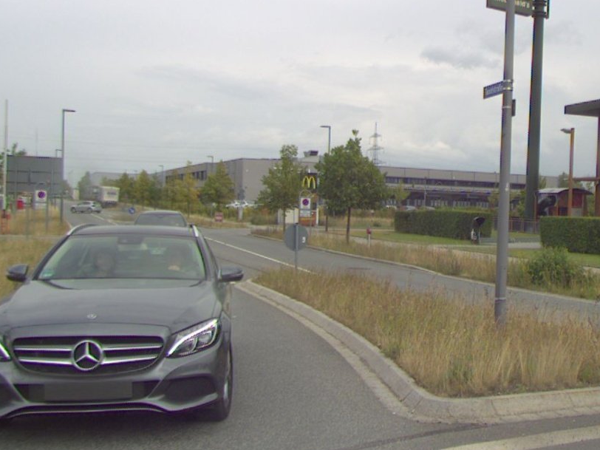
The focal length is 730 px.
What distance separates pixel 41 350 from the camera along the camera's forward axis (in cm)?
506

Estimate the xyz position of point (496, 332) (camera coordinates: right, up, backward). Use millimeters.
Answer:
(2100, -1109, -7604)

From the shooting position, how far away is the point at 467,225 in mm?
41908

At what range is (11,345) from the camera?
16.5 feet

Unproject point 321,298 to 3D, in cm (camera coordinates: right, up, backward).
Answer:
(38, -113, -1174)

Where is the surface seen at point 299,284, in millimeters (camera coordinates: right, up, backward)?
(27, -1078, -13985)

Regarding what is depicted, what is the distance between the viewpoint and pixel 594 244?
1199 inches

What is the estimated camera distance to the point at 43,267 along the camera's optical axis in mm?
6455

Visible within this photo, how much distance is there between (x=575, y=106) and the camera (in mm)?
51532

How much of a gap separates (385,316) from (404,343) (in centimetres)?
215

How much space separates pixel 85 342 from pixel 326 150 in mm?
28829

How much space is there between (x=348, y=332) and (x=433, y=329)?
1.19 metres

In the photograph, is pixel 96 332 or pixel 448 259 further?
pixel 448 259

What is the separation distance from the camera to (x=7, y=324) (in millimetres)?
5176

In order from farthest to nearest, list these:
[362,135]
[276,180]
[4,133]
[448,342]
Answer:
[276,180], [4,133], [362,135], [448,342]

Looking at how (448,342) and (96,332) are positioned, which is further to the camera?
(448,342)

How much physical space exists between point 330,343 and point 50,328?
179 inches

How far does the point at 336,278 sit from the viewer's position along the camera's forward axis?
1489cm

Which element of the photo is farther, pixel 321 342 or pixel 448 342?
pixel 321 342

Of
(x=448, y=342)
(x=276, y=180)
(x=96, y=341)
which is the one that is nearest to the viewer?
(x=96, y=341)

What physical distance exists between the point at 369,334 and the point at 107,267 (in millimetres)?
3240

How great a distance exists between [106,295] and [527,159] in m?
52.8

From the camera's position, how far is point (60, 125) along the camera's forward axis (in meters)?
45.9
